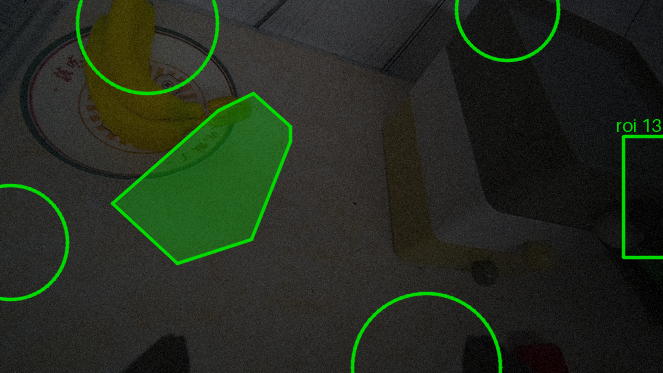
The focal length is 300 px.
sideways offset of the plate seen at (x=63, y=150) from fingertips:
left by 231 mm
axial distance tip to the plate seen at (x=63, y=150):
192 mm
